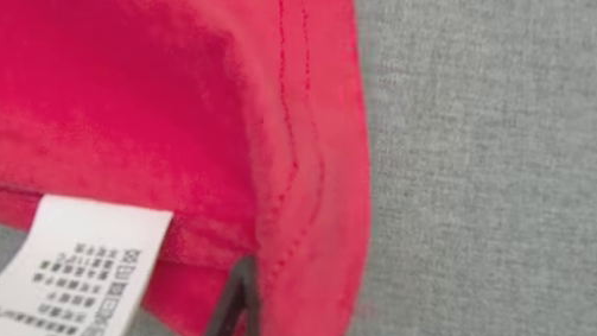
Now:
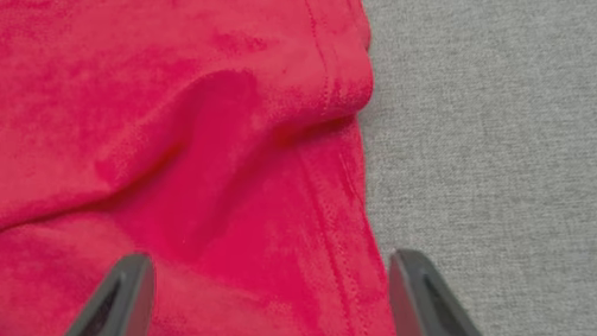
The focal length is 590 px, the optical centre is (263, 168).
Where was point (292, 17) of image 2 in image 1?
out of view
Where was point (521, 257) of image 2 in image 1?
[538, 66]
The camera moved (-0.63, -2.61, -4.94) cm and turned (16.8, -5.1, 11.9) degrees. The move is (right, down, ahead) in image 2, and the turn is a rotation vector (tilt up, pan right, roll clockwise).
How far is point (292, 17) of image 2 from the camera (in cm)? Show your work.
In image 1: out of view, so can't triangulate
Estimated depth ≈ 23.6 cm
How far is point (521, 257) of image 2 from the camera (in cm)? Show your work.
In image 1: (538, 66)
Lens distortion: small
With the camera's turn undone = (538, 66) rotated by (-16.8, 5.1, -11.9) degrees = (588, 177)
Disparity in y = 177 - 257 = -80 px
Pixels from centre = 177 - 168 = 9 px
Depth = (focal length * move down - pixels from centre * move ahead) / disparity = (590 * (-2.61) - 9 * (-4.94)) / (-80) = (-1539.9 - (-44.46)) / (-80) = -1495.44 / (-80) = 18.7 cm
